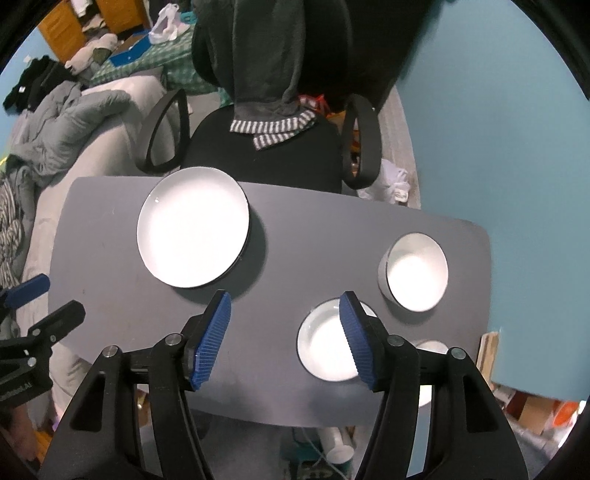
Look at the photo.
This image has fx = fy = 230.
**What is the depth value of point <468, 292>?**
~32.2cm

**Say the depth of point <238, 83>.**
~54.8cm

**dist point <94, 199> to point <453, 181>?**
~86.2cm

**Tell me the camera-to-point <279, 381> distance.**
~28.6cm

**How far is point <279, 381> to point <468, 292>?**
~37.6cm

